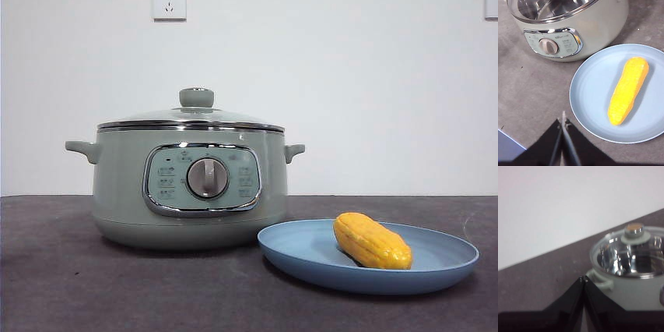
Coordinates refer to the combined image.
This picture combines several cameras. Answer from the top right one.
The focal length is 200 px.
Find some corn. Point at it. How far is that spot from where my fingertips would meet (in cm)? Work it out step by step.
Where the fingertips would meet: pixel (562, 123), depth ≈ 13.4 cm
Corn: pixel (627, 89), depth ≈ 34.2 cm
Ahead = object depth - fingertip depth = 34.2 - 13.4 = 20.8 cm
Right of the fingertips ≈ 11.1 cm
Down from the fingertips ≈ -1.7 cm
Straight-line distance = sqrt(ahead^2 + right^2 + down^2) = sqrt(20.8^2 + 11.1^2 + (-1.7)^2) = 23.6 cm
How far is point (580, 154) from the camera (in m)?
0.085
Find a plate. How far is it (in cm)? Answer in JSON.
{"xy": [590, 89], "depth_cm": 40.4}
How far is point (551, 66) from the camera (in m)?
0.477
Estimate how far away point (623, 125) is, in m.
0.348
